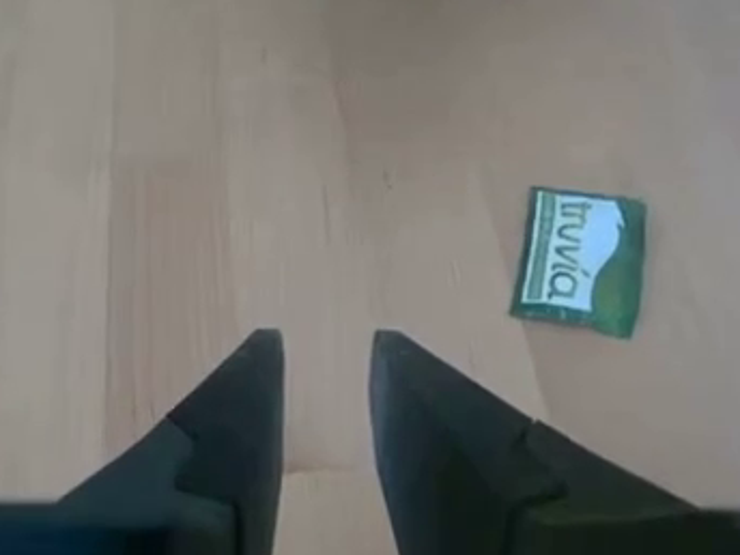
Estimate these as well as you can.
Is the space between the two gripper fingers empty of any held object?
Yes, the fingers aren't holding anything.
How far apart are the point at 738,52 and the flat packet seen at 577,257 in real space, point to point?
0.118 meters.
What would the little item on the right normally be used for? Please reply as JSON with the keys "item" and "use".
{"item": "Truvia sweetener packet", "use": "sweetening drinks or food"}
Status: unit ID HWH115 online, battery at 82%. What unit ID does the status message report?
HWH115
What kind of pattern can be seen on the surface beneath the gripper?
It has a pale wood grain with fine streaks and visible seams between strips.
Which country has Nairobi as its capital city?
Nairobi is the capital of Kenya.
